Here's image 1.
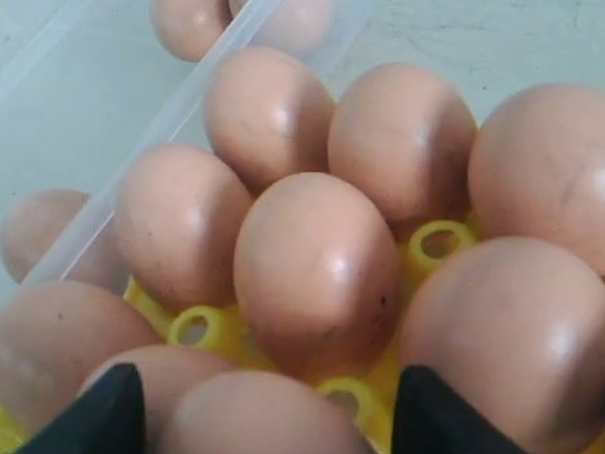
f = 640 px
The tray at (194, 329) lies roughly 5.3 cm from the fingertips.
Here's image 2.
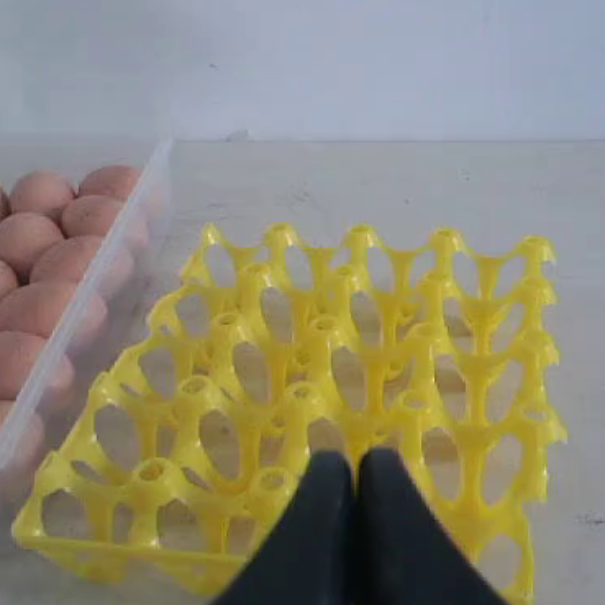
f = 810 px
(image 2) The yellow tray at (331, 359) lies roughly 31.8 cm from the fingertips.
